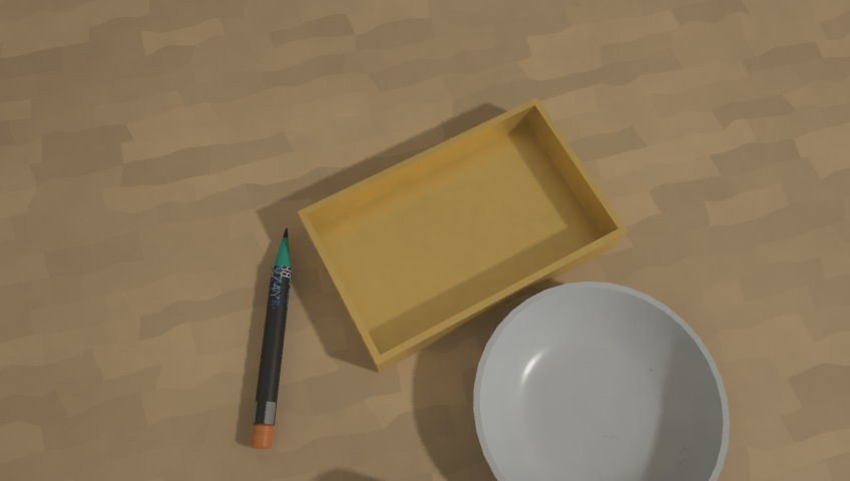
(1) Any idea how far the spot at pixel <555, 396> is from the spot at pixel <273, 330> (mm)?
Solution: 143
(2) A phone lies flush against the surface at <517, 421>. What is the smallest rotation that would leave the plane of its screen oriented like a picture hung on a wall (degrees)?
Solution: 65
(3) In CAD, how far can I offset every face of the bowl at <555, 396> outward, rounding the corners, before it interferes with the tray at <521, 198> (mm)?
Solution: 7
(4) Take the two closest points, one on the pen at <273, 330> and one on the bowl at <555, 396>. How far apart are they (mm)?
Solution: 95
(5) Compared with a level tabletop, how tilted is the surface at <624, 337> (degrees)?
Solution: 36
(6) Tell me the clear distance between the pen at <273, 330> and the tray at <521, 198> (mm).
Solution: 8
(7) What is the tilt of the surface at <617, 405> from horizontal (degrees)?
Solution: 0
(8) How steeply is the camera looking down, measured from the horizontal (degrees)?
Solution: 70
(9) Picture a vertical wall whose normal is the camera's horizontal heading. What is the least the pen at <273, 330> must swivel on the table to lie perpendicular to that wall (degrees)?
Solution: 1
